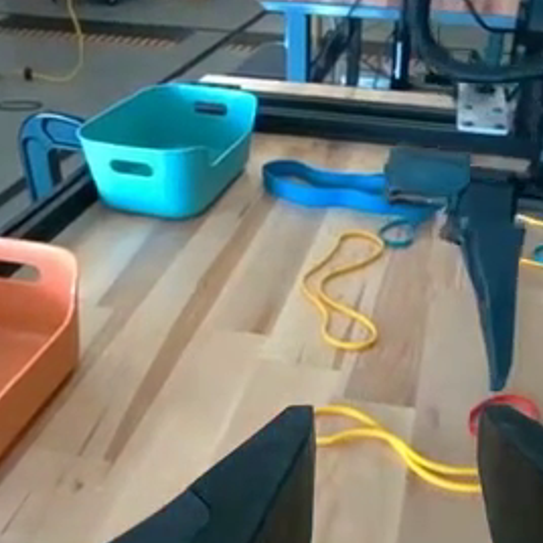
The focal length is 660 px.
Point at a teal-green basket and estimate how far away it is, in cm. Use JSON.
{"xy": [199, 132], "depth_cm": 60.0}
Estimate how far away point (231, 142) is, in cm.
58.8
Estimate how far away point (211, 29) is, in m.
4.580
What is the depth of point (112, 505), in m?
0.286
